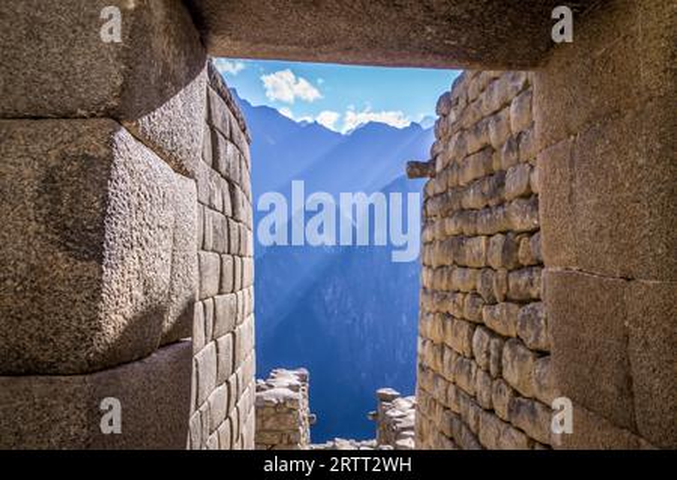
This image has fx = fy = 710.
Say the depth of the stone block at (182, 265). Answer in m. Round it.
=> Depth: 2.4 m.
